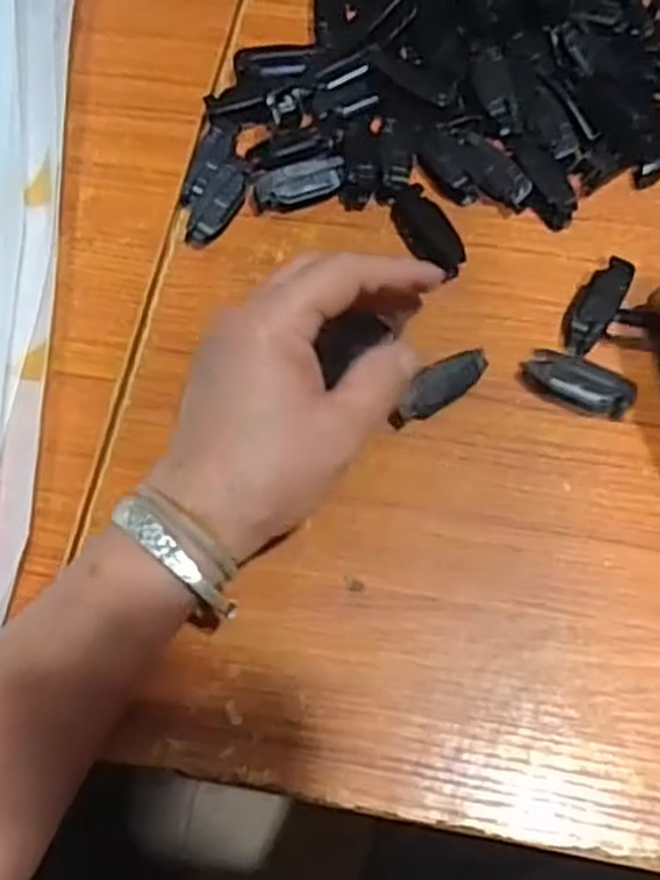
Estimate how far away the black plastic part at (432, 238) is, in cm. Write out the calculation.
Endpoints: (397, 189), (457, 276)
Physical size ≈ 5.2 cm
Size in the image = √((457 - 397)² + (276 - 189)²) = 106 px
Focal length ≈ 840 px
Distance = focal length · physical size / size in the image = 840 · 5.2 / 106 = 41.2 cm
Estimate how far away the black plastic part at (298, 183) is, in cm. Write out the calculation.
Endpoints: (252, 198), (344, 173)
Physical size ≈ 4.8 cm
Size in the image = √((344 - 252)² + (198 - 173)²) = 95 px
Distance = focal length · physical size / size in the image = 840 · 4.8 / 95 = 42.4 cm
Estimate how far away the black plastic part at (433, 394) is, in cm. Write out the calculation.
Endpoints: (390, 419), (487, 360)
Physical size ≈ 5.2 cm
Size in the image = √((487 - 390)² + (419 - 360)²) = 114 px
Distance = focal length · physical size / size in the image = 840 · 5.2 / 114 = 38.3 cm
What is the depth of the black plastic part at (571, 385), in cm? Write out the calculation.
Endpoints: (524, 361), (633, 405)
Physical size ≈ 5.3 cm
Size in the image = √((633 - 524)² + (405 - 361)²) = 118 px
Distance = focal length · physical size / size in the image = 840 · 5.3 / 118 = 37.7 cm
